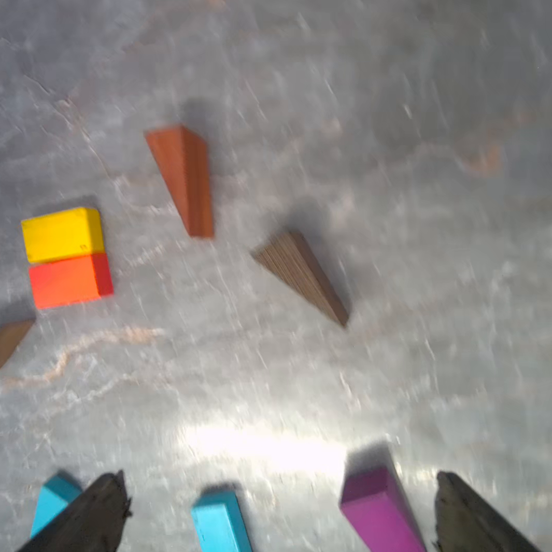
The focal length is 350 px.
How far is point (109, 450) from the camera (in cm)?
27.2
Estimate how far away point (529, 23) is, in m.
0.173
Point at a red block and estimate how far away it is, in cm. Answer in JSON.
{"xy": [76, 279], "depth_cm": 24.5}
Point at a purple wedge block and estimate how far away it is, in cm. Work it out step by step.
Pixel: (373, 506)
Opposite edges: (356, 531), (408, 508)
Span in the image = sqrt((408 - 356)^2 + (531 - 508)^2) = 57 px
Physical span: about 3.2 cm
Depth = focal length * physical span / span in the image = 350 * 3.2 / 57 = 19.6 cm
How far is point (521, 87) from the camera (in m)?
0.177
